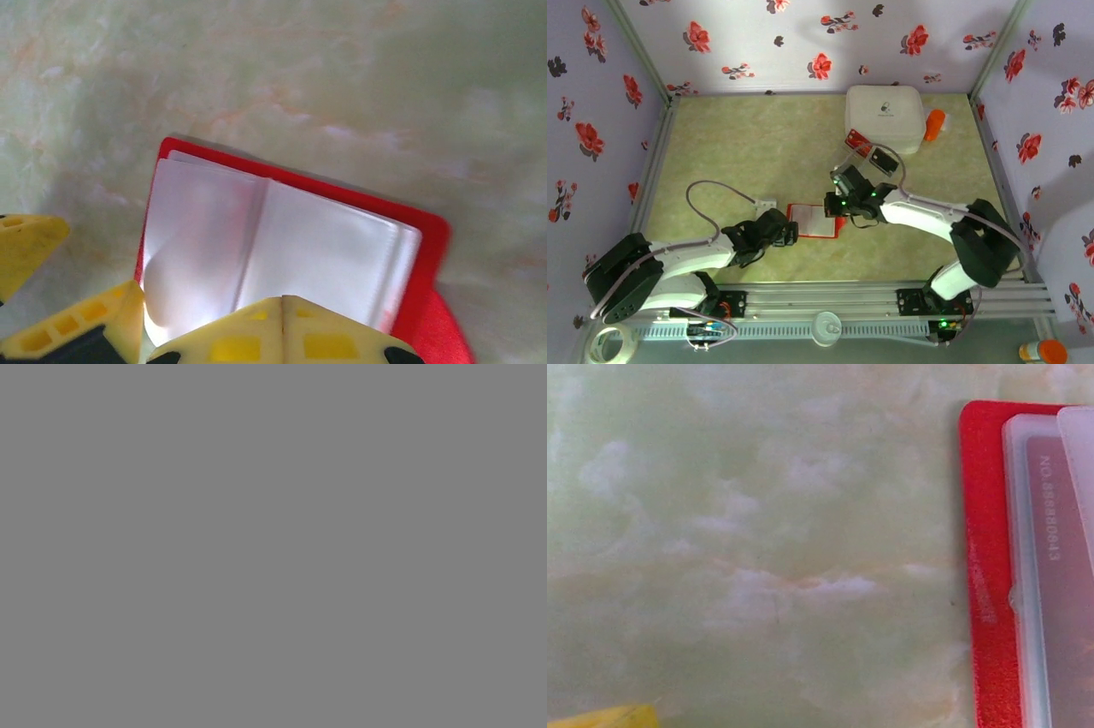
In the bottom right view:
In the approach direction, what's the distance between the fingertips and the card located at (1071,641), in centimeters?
Approx. 1.4 centimeters.
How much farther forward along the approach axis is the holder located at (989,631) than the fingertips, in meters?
Approx. 0.021 meters.
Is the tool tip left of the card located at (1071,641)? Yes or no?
Yes.
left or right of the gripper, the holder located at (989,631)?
Right.
